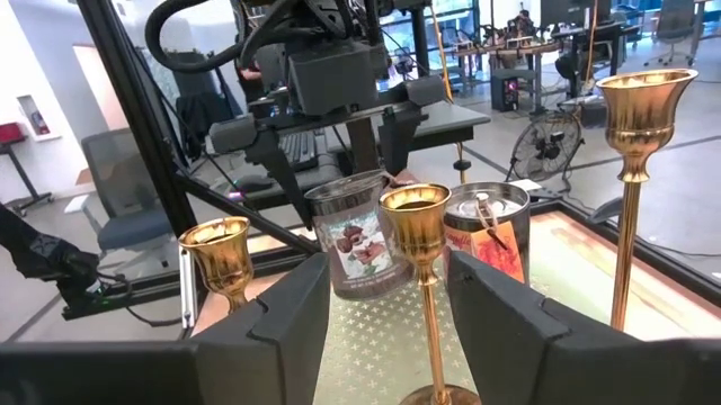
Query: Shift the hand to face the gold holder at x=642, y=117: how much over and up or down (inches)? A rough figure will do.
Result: Right: 4 inches, up: 1 inch.
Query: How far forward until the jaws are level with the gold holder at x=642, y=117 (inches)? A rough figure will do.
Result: ~2 inches.
